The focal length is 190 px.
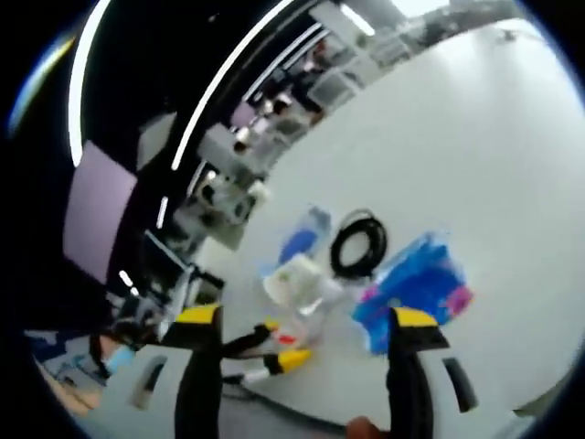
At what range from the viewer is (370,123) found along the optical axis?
51.8cm

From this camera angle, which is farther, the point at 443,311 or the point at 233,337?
the point at 233,337

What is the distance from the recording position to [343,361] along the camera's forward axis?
0.662ft

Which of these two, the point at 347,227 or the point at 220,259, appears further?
the point at 220,259

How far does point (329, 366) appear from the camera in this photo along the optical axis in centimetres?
21.0

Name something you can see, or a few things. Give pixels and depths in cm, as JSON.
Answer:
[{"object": "cup", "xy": [292, 279], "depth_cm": 31.0}]

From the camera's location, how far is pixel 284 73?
8.290ft

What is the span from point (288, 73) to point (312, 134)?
256.7cm

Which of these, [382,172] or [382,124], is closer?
[382,172]

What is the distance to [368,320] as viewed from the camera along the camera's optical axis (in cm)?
19.2

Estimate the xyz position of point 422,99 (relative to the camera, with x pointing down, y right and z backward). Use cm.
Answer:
(-33.4, 32.7, -36.5)

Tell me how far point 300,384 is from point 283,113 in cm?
261.7

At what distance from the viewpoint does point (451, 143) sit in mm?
241

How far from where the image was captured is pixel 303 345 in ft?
0.83

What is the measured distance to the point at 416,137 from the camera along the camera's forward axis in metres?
0.32

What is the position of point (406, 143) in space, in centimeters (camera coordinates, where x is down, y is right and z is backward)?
(-16.9, 22.1, -34.0)

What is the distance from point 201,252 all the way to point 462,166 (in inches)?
85.82

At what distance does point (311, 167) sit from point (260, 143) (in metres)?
2.57
